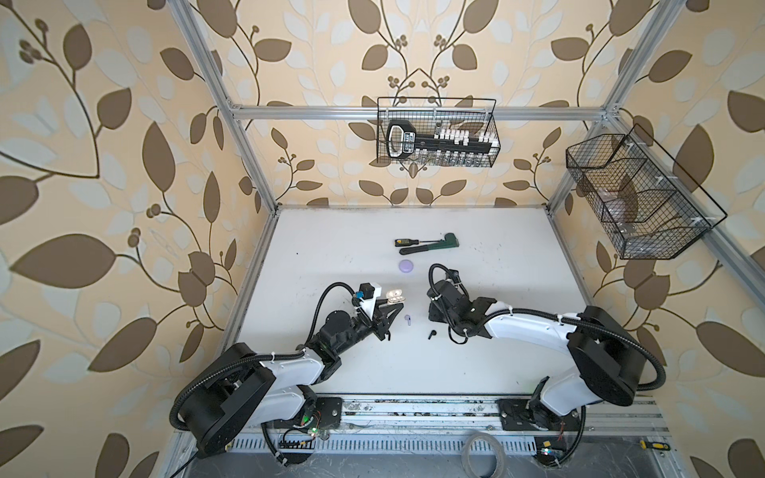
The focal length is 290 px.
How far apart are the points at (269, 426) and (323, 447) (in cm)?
14.9
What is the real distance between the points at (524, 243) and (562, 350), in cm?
67.4
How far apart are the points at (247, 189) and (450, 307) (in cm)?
86.4
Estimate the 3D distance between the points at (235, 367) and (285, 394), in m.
0.200
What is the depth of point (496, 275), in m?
1.029
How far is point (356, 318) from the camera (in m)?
0.721
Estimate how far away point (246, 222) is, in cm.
108.7
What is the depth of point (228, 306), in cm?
96.3
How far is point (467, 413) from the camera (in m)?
0.762
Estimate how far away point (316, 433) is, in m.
0.716
